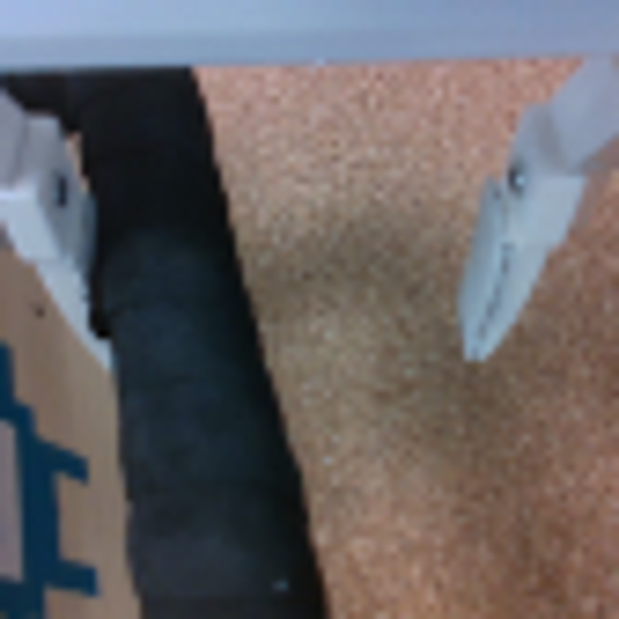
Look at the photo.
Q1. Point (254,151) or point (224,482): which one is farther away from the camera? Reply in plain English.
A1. Ranking point (254,151) and point (224,482) by depth, the farther comes out as point (254,151).

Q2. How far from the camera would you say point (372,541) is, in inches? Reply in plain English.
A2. Point (372,541) is at a depth of 10.6 inches.

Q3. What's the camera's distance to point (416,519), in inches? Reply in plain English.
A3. The range from the camera to point (416,519) is 10.5 inches.

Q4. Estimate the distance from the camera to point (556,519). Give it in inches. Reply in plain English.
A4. The photo places point (556,519) at a depth of 10.0 inches.

